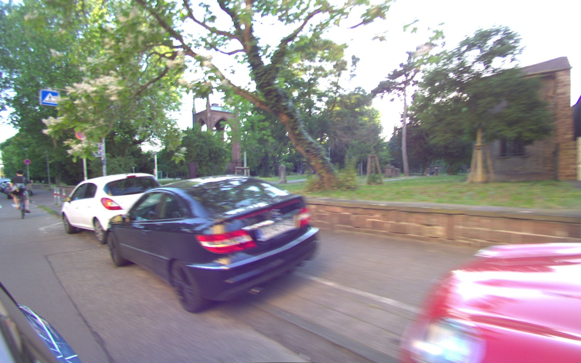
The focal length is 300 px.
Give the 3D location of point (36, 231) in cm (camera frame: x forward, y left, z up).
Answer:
(895, 738, -147)

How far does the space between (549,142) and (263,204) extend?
18.2m

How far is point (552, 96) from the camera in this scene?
1516cm

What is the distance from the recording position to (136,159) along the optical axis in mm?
26917

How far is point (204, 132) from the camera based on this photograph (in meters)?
34.7

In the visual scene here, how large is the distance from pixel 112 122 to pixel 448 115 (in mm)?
13733

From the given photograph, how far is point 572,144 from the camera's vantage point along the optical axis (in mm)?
12896

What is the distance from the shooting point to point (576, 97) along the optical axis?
14429 millimetres

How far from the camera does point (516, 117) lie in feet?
36.7

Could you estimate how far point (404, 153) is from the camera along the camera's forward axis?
1659 inches

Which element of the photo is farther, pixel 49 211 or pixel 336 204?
pixel 49 211

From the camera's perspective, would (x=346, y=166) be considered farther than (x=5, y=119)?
No

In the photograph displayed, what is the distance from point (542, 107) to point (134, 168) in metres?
28.1

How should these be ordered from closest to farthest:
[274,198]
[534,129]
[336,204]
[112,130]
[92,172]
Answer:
[274,198], [336,204], [112,130], [534,129], [92,172]

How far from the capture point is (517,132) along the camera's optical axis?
1129 cm

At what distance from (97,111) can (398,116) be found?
143 feet

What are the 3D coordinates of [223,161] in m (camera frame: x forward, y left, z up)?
(35.04, 7.25, 2.19)

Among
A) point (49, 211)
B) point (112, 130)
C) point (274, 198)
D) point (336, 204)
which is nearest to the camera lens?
point (274, 198)

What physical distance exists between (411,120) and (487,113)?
99.7 feet

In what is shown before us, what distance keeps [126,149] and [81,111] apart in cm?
1971

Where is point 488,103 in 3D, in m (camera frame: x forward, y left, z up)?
(14.15, -9.52, 3.54)

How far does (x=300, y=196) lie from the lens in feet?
11.9

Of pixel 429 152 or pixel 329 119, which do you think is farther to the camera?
pixel 429 152
